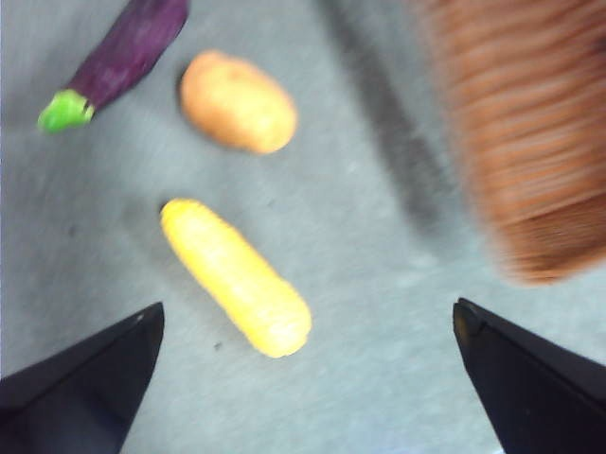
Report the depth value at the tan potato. Approximately 31.4 cm.
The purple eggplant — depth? The purple eggplant sits about 31.1 cm away.
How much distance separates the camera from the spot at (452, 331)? The spot at (452, 331) sits about 40.2 cm away.
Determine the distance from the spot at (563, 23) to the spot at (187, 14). My estimate is 30.6 cm.
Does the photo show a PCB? no
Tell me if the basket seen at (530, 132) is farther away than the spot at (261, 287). yes
